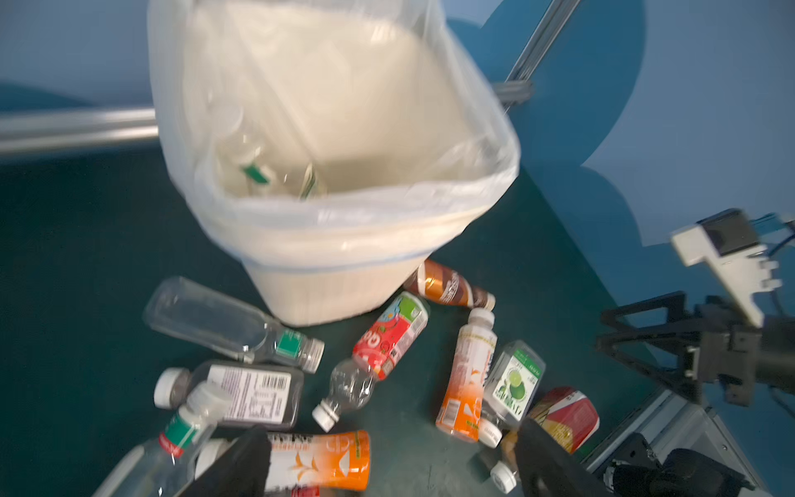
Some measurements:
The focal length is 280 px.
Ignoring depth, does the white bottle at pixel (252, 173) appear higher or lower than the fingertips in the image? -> The white bottle at pixel (252, 173) is higher in the image.
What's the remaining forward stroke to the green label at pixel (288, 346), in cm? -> Approximately 22.3 centimeters.
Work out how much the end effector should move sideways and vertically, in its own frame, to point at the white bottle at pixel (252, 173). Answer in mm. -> You'd move 138 millimeters to the left and 46 millimeters up.
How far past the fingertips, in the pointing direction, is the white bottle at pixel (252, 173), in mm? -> About 236 millimeters.
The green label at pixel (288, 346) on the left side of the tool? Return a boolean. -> True
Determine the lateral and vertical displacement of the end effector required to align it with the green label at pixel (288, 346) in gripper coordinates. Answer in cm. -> Aligning the claw with the green label at pixel (288, 346) in gripper coordinates takes 12.9 centimeters to the left and 15.1 centimeters down.
